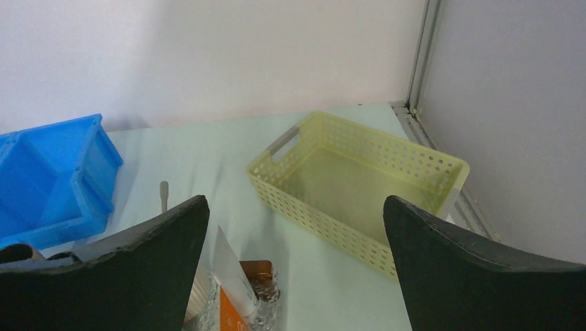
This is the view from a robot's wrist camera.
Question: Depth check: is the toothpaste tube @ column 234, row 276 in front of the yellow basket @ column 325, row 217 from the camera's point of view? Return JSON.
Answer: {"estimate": true}

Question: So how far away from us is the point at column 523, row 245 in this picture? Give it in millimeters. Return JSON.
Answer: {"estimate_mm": 434}

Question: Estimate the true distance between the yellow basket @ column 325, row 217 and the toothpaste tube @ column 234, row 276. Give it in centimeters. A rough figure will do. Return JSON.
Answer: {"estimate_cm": 16}

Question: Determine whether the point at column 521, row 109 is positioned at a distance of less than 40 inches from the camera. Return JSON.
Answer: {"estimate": true}

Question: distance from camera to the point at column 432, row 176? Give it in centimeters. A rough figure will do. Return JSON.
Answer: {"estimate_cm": 50}

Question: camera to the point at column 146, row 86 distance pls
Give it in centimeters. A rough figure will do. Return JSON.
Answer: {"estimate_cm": 71}

